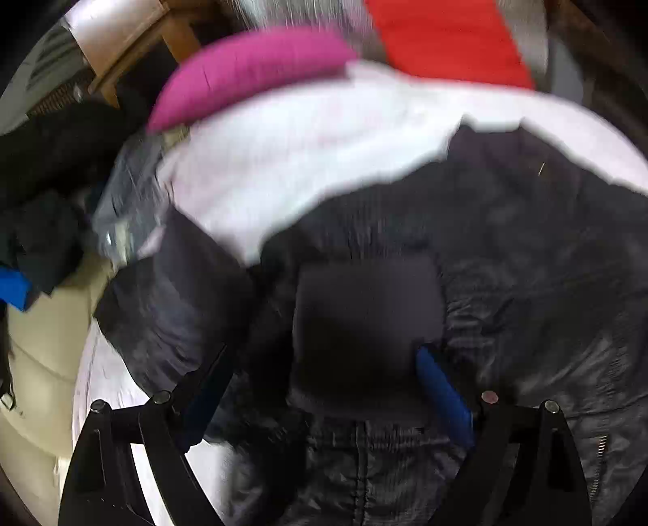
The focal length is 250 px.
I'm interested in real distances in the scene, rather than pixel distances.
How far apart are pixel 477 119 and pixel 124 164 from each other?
0.641 m

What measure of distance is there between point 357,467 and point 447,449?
5.8 centimetres

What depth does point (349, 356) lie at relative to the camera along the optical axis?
13.6 cm

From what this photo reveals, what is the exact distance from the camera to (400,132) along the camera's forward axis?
0.314 meters

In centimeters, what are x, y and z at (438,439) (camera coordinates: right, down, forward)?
(7.1, 10.0, 11.8)

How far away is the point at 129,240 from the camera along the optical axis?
1.173 feet

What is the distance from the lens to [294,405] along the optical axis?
138 mm

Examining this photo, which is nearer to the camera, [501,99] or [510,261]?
[510,261]

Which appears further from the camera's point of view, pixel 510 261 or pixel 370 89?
pixel 370 89

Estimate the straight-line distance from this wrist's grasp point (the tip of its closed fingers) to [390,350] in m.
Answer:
0.038

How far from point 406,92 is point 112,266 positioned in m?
0.667

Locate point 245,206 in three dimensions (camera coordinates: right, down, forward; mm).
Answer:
(-108, -99, 323)

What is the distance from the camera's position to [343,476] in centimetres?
12.1

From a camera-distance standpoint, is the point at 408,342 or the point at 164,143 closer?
the point at 408,342

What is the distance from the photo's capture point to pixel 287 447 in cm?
13.1

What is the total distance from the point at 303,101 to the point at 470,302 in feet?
1.235

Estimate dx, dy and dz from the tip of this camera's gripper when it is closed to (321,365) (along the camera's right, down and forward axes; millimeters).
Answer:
(-1, 16, 8)

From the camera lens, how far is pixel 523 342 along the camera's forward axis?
12.7cm

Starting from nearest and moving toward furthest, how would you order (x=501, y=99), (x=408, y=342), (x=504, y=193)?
(x=408, y=342) < (x=504, y=193) < (x=501, y=99)

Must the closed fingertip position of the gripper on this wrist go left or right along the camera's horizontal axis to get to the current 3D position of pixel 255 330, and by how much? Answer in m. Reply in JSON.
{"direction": "left", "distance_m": 0.047}

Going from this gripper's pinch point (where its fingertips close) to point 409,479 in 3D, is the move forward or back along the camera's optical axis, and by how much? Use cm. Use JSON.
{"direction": "back", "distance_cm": 2.1}

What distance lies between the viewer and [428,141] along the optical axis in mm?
285

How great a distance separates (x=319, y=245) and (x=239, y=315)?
87 mm

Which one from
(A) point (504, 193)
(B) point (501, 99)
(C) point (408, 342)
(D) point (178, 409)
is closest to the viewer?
(D) point (178, 409)

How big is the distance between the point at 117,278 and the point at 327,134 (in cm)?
45.0

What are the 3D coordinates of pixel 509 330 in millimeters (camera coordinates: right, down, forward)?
(129, 36, 134)

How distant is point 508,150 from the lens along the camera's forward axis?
0.682 ft
